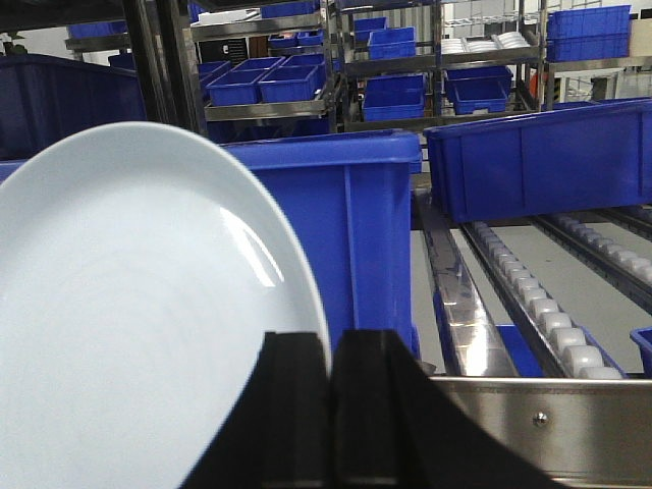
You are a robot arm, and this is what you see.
Input: What distance is the blue bin @ x=357, y=225 from the camera at?
Options: 18 centimeters | 31 centimeters
Output: 31 centimeters
Input: What's the depth of the white round plate @ x=131, y=306 in this frame?
Options: 17 centimeters | 31 centimeters | 102 centimeters | 56 centimeters
Output: 17 centimeters
Input: So how far away from us is the point at x=58, y=117 in this picture?
Options: 83 centimeters | 9 centimeters | 19 centimeters | 40 centimeters
Output: 83 centimeters
Input: From the camera's point of view, is the point at x=209, y=363 or the point at x=148, y=84 farther away?
Options: the point at x=148, y=84 | the point at x=209, y=363
Output: the point at x=148, y=84
Input: Estimate how far from the lens the point at x=118, y=248 is.
Options: 12 centimeters | 17 centimeters | 9 centimeters | 6 centimeters
Output: 17 centimeters
Input: Out of the point at x=581, y=337 and the point at x=59, y=318, which one is the farther away?
Options: the point at x=581, y=337 | the point at x=59, y=318
Output: the point at x=581, y=337
Input: What's the depth of the point at x=521, y=179 in this frame?
Options: 135 centimeters | 205 centimeters | 89 centimeters
Output: 89 centimeters
